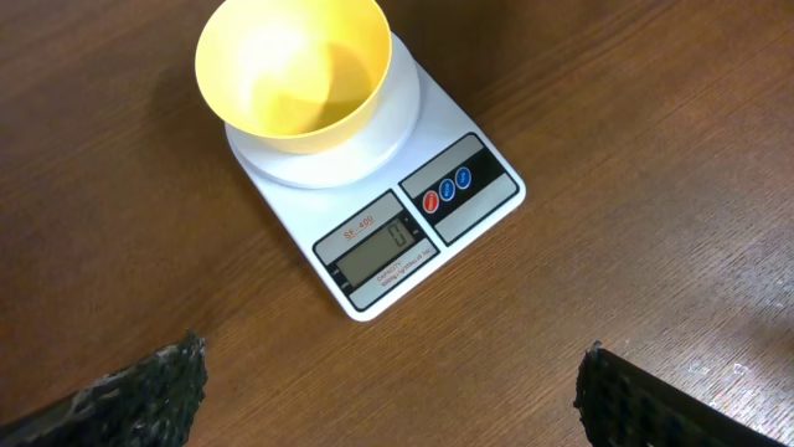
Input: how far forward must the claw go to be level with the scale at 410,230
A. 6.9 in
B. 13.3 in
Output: A
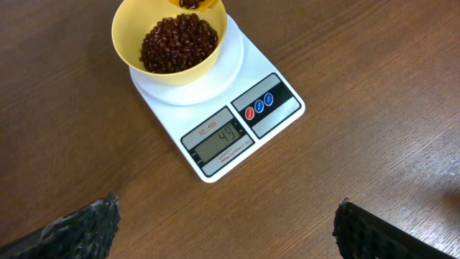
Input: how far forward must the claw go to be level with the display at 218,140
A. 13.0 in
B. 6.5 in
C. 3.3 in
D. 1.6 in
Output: B
